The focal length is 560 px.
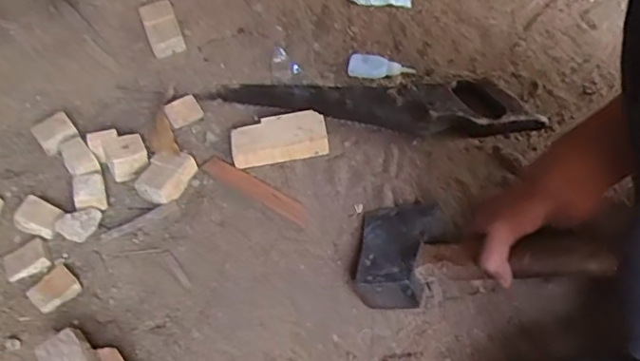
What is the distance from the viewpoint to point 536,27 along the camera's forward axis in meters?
0.76

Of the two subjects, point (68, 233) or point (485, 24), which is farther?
point (485, 24)

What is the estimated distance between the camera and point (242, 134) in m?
0.62

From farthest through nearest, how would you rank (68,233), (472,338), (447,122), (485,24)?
(485,24)
(447,122)
(68,233)
(472,338)

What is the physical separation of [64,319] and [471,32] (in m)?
0.60

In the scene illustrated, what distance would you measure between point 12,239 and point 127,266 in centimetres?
12.8

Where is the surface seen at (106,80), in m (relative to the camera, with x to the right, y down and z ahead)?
(-0.260, -0.122, 0.684)

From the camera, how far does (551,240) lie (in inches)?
17.03

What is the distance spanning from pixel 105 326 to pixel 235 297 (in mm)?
118

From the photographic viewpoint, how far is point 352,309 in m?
0.50

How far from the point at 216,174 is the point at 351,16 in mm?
308

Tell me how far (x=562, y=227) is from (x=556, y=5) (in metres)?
0.47

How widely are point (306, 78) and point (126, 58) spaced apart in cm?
22.2

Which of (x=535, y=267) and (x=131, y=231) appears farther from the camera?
(x=131, y=231)

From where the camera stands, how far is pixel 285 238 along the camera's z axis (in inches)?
21.81

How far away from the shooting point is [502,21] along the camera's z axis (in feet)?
2.54

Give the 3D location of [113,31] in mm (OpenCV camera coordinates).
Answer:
(-260, -187, 704)

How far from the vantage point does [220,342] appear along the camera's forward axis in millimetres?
490

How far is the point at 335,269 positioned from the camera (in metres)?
0.53

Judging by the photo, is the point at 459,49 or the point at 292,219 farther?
the point at 459,49

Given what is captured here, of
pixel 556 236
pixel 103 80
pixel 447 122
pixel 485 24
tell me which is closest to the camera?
pixel 556 236

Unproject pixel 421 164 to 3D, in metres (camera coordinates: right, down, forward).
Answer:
(0.111, -0.017, 0.616)

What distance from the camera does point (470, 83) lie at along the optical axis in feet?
2.18
